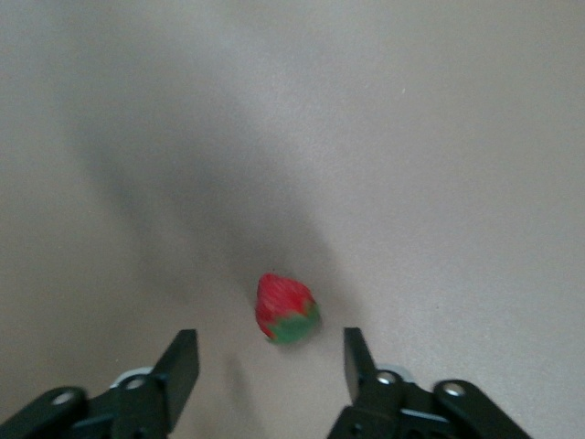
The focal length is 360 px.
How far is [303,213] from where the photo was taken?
19.4 centimetres

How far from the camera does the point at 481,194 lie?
0.615ft

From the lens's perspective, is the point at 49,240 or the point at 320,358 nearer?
the point at 320,358

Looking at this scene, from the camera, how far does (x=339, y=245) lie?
19.1 centimetres

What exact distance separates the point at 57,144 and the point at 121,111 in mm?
45

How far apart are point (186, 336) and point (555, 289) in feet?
0.59

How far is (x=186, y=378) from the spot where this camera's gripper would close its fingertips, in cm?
4.2

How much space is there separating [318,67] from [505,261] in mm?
147

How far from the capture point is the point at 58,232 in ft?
0.68

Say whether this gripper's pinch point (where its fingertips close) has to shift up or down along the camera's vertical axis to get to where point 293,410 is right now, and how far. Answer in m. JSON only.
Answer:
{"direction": "down", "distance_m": 0.038}

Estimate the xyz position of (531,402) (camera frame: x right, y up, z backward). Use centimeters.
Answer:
(11.7, -9.0, -17.3)

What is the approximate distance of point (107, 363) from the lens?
19.2cm

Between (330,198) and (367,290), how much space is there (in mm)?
53

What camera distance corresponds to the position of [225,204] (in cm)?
19.9

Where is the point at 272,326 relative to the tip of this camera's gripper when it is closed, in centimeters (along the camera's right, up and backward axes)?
(0.0, 0.9, -0.6)

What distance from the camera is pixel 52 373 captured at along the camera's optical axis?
194mm

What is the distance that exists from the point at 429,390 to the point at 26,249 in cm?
23.9

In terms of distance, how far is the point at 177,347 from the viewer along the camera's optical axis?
0.464 feet

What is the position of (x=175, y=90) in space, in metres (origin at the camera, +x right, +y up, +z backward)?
(-0.072, 0.079, -0.212)

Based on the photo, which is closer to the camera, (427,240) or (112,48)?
(427,240)

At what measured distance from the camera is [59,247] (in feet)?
0.68

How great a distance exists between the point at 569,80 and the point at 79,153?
28.2 centimetres

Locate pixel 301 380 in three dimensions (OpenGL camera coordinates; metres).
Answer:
(0.003, -0.083, -0.184)

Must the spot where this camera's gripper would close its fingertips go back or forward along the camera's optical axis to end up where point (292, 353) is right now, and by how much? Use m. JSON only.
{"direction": "forward", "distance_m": 0.020}

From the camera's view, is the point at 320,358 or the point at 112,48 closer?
the point at 320,358
